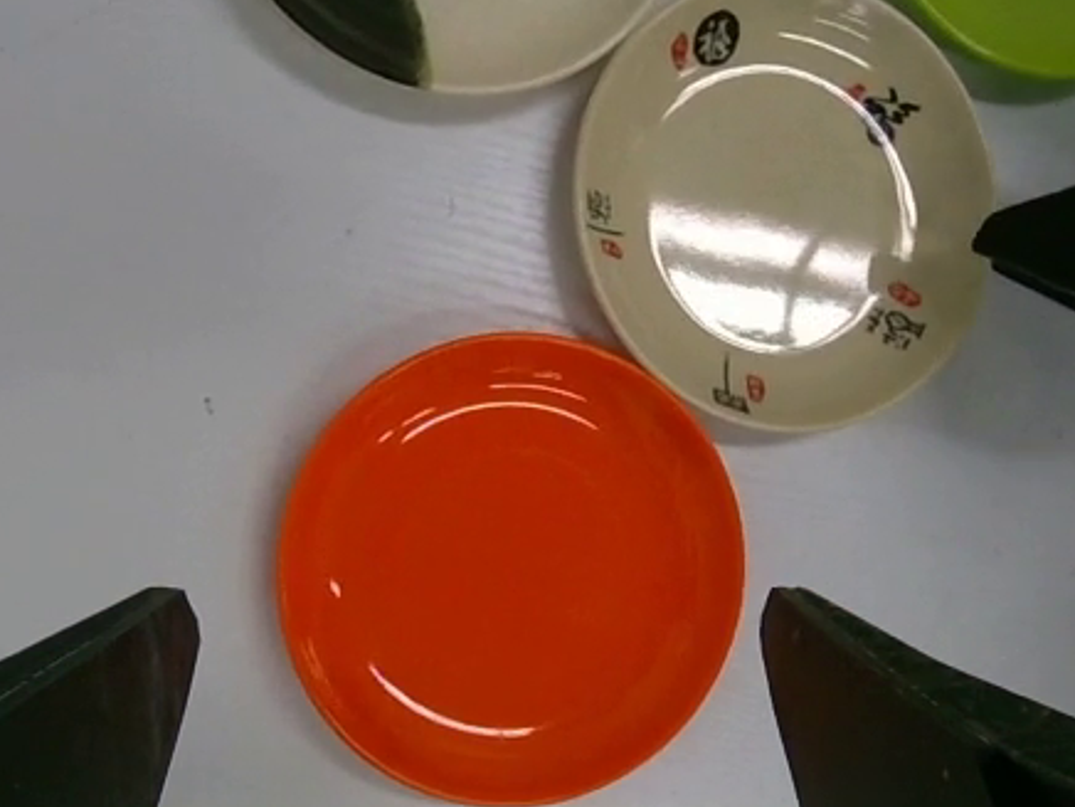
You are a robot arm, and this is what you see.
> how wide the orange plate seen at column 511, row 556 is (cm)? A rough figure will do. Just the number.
15
